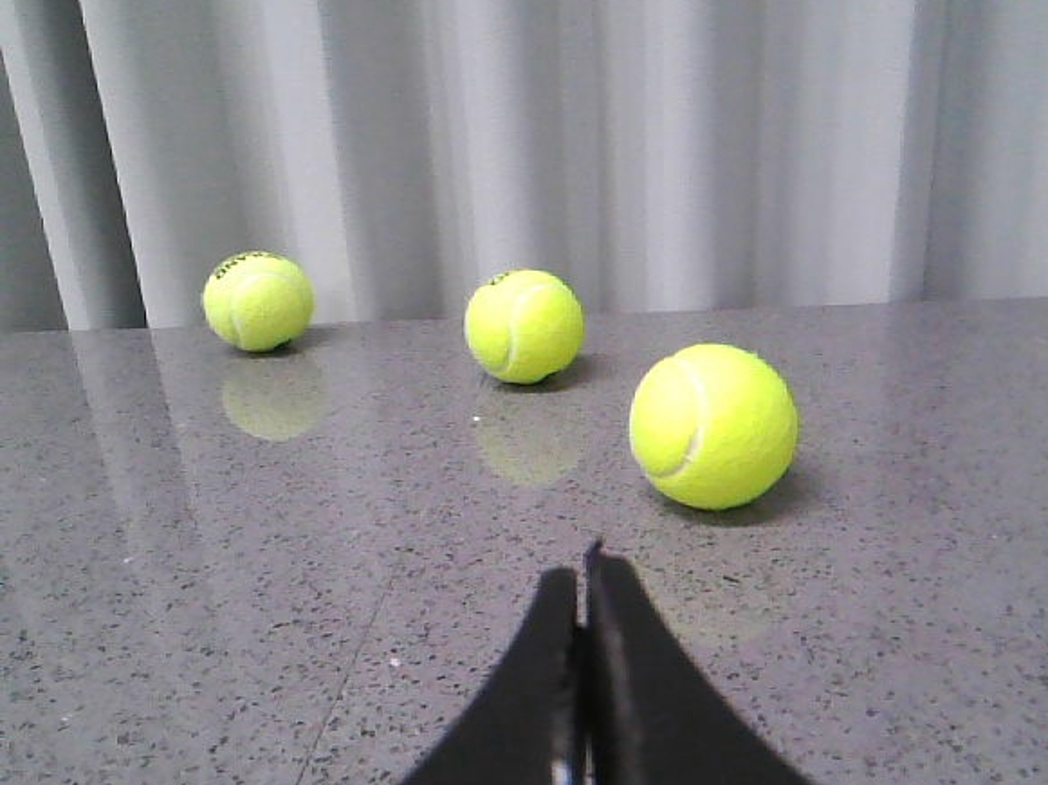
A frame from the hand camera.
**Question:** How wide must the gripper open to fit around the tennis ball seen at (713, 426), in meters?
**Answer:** 0.066 meters

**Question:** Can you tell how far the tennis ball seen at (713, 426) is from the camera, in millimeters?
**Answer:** 328 millimeters

